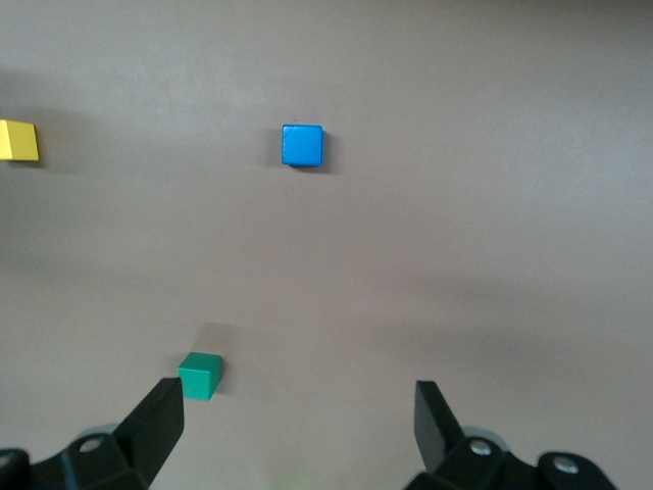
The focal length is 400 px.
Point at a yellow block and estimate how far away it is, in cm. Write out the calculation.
Position in the image: (16, 135)
Edge pixels: (19, 121), (19, 159)
Span in the image = 159 − 121 = 38 px
Real span ≈ 5.1 cm
Depth = focal length × real span / span in the image = 400 × 5.1 / 38 = 53.7 cm
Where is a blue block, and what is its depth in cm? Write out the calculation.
Position in the image: (302, 140)
Edge pixels: (301, 165), (303, 124)
Span in the image = √((303 − 301)² + (165 − 124)²) = 41 px
Real span ≈ 5.0 cm
Depth = focal length × real span / span in the image = 400 × 5.0 / 41 = 48.8 cm
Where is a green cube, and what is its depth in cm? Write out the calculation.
Position in the image: (200, 370)
Edge pixels: (196, 398), (201, 353)
Span in the image = √((201 − 196)² + (398 − 353)²) = 45 px
Real span ≈ 6.4 cm
Depth = focal length × real span / span in the image = 400 × 6.4 / 45 = 56.9 cm
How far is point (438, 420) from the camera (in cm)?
11.9
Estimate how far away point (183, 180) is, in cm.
56.1
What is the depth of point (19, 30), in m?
0.53
